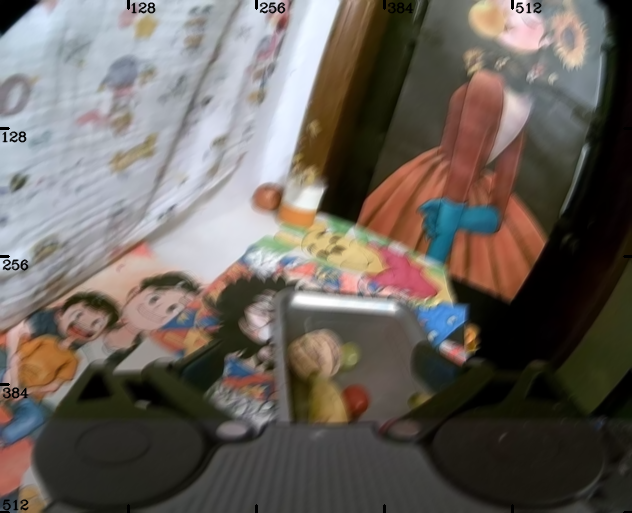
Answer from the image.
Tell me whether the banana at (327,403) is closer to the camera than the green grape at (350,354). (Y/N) Y.
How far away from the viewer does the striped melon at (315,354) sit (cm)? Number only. 26.4
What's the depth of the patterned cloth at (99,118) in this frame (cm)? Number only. 19.4
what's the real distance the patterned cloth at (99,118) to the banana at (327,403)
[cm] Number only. 34.2
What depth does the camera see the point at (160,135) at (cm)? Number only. 28.7
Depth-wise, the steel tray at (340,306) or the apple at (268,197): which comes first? steel tray
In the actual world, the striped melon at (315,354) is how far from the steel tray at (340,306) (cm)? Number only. 14.8
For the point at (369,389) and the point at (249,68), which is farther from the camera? point at (249,68)
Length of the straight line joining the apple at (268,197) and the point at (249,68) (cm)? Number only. 29.3
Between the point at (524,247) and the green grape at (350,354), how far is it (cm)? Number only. 77.8
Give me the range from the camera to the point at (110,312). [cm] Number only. 27.0
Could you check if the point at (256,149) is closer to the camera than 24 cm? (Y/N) N.
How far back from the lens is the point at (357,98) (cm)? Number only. 66.1
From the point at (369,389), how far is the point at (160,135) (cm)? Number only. 37.9
